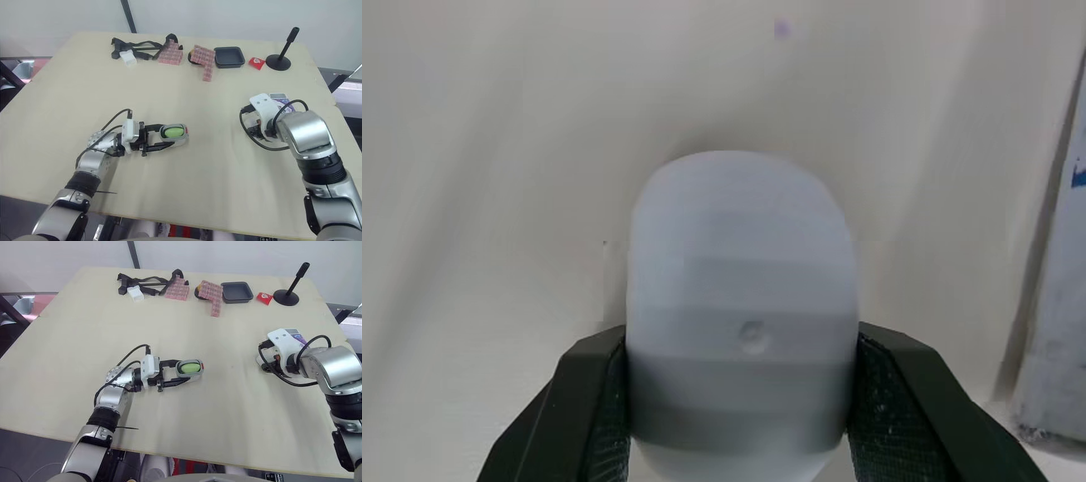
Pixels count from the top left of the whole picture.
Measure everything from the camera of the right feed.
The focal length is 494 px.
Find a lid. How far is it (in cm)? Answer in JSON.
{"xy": [743, 390], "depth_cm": 8.0}
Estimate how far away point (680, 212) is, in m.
0.08
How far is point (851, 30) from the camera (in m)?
0.11
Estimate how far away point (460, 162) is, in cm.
10.1
